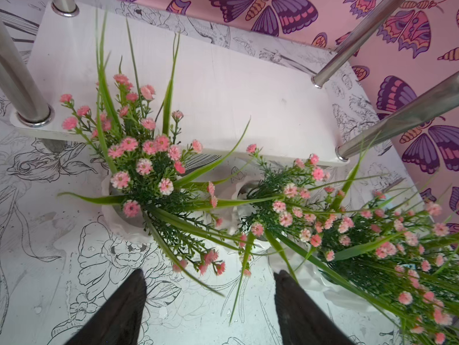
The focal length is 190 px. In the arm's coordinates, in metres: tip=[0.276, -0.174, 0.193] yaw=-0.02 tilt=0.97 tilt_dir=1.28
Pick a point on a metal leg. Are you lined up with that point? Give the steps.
Metal leg: pixel (426, 110)
Where the gripper would land, going straight down: (160, 274)
Offset right in the picture ≈ 0.300 m
Offset up in the picture ≈ 0.181 m
Picture right, in the arm's axes = (cos(yaw), sin(yaw)) = (cos(-0.02), sin(-0.02)) = (1.000, -0.020)
Picture up, in the arm's axes = (-sin(yaw), cos(yaw)) = (0.020, 1.000)
Move = offset right * picture right + offset up * picture up = 0.300 * (1.000, -0.020) + 0.181 * (0.020, 1.000) = (0.304, 0.175) m
New position = tip + move = (0.276, -0.174) + (0.304, 0.175) = (0.580, 0.001) m
Length of the move = sqrt(0.304^2 + 0.175^2) = 0.351 m
Lined up (within 0.02 m)? 0.351 >= 0.02, so no
